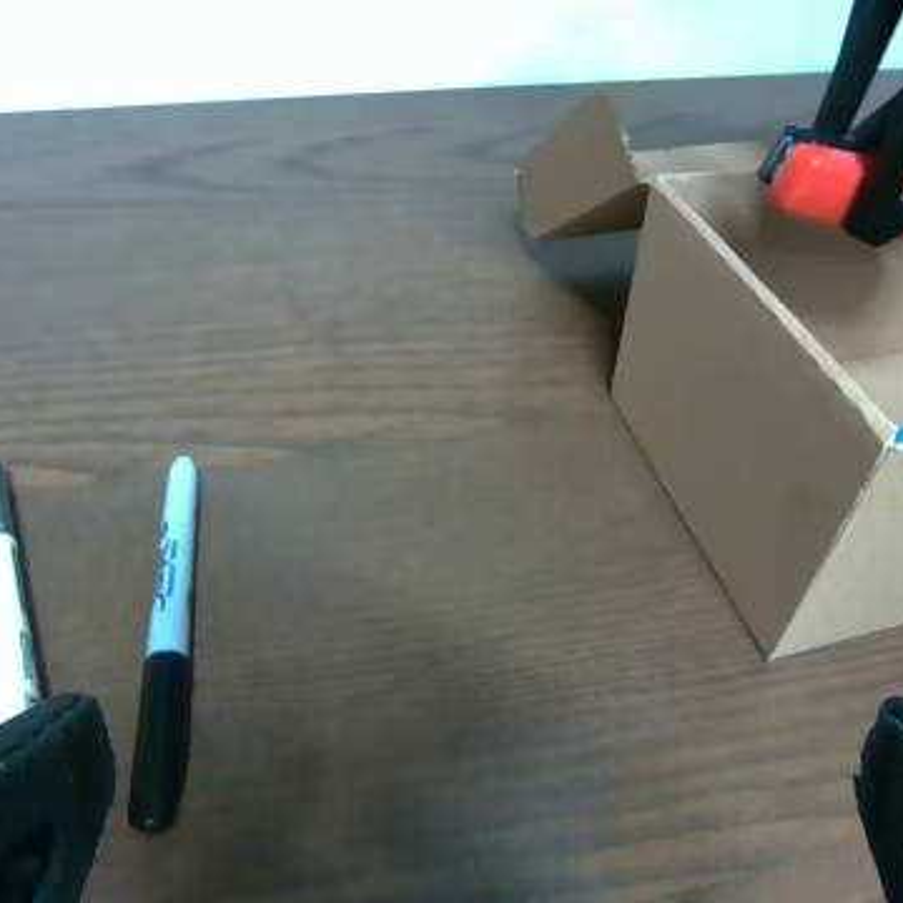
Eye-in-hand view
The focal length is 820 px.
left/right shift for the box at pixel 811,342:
right by 8.9 cm
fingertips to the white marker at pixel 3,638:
20.1 cm
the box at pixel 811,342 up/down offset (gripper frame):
up by 0.3 cm
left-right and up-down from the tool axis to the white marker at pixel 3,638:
left by 14.0 cm, down by 8.2 cm
